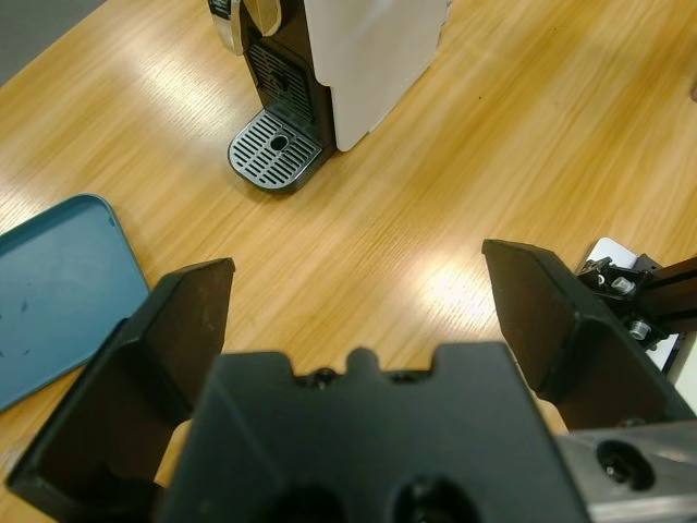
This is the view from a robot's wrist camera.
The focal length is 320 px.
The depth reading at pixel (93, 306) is 32cm.
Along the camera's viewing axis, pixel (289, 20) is 22cm out.
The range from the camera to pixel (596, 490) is 4cm.
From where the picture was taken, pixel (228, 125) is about 38cm away.
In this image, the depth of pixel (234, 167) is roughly 33cm.
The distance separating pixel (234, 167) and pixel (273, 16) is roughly 15cm.
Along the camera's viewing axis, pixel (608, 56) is 40cm out.
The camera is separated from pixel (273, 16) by 21cm.
